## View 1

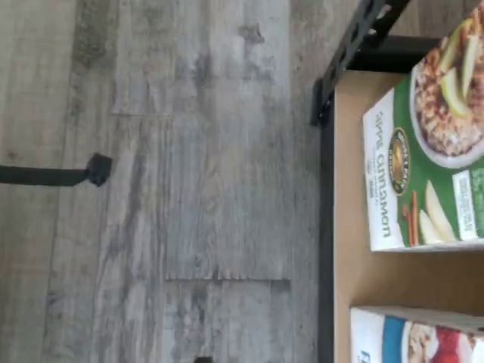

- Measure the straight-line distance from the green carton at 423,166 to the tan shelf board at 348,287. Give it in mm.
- about 147 mm
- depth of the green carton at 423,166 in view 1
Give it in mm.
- about 297 mm
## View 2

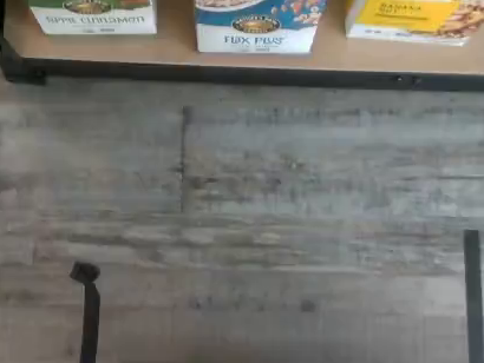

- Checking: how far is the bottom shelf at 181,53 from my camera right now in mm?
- about 814 mm
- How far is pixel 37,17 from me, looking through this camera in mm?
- about 758 mm
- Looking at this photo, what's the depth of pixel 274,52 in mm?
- about 802 mm
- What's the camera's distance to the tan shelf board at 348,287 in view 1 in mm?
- about 402 mm
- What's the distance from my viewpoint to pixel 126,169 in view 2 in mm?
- about 871 mm
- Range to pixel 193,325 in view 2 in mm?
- about 844 mm
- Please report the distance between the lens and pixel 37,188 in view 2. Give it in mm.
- about 866 mm
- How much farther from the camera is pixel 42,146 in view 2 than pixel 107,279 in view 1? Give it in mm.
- 404 mm
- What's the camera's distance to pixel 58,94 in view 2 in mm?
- about 886 mm
